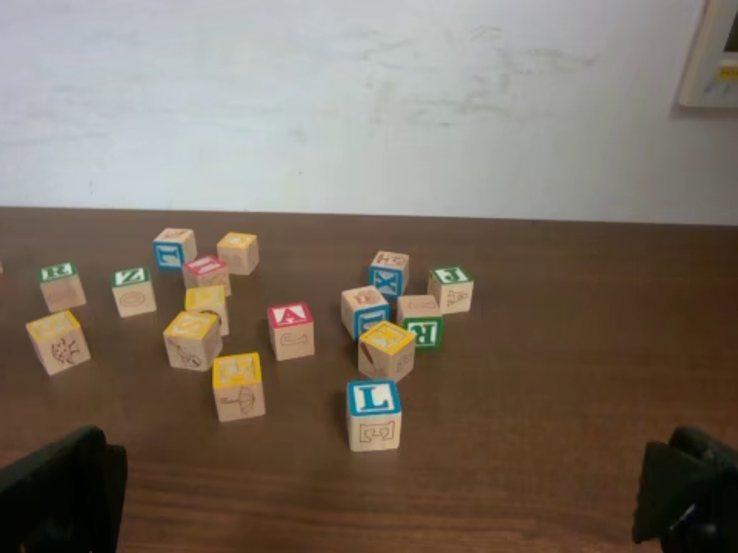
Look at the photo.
**Looking at this picture, how long is the cube at 239,381?**
About 4.2 centimeters

**For a two-finger grasp, how wide is the cube at 239,381?**
About 2.9 centimeters

**Compute the depth of the cube at 239,381 in camera coordinates.**
About 31.5 centimeters

